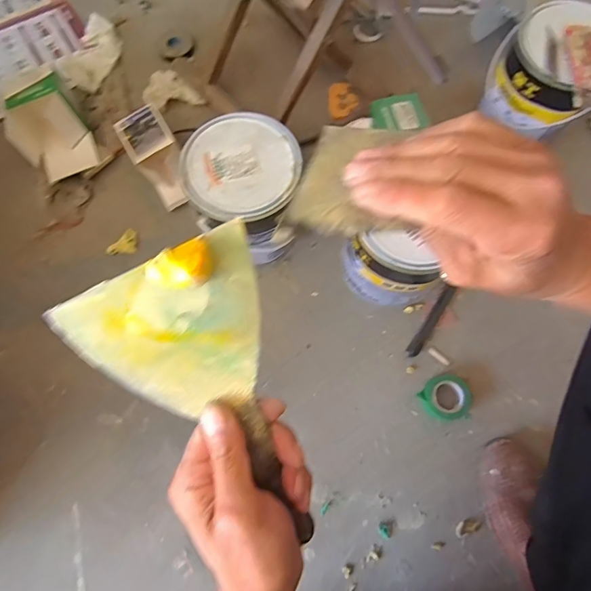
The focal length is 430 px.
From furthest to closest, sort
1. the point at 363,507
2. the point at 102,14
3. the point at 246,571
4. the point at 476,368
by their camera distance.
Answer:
the point at 102,14 > the point at 476,368 > the point at 363,507 > the point at 246,571

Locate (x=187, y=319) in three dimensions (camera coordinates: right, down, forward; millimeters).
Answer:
(-65, 14, 262)

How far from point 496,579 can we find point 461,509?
93 millimetres

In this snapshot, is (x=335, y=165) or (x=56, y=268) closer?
(x=335, y=165)

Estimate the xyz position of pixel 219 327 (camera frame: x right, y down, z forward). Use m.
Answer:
(-0.046, 0.019, 0.264)

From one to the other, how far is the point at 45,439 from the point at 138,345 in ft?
1.531

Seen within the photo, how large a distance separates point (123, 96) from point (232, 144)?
0.343 meters

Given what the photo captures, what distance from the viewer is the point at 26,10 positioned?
2.742 ft

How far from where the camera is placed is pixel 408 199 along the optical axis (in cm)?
22.1

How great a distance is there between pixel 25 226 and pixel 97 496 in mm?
429

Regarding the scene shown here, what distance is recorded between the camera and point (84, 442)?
615 millimetres

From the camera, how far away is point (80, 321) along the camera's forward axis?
0.827ft

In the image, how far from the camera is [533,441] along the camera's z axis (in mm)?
616

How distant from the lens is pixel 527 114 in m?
0.682

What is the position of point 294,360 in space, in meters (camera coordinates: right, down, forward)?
(-0.002, 0.097, 0.646)

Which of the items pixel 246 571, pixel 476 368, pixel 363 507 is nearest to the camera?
pixel 246 571

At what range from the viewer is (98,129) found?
74.9 cm

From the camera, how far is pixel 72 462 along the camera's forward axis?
0.607m

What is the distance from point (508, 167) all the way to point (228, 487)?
23.0 cm

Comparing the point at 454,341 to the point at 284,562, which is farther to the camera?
the point at 454,341

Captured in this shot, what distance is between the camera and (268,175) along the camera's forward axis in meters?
0.552

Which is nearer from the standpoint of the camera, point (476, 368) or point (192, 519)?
point (192, 519)

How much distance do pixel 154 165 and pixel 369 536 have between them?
62.1 centimetres
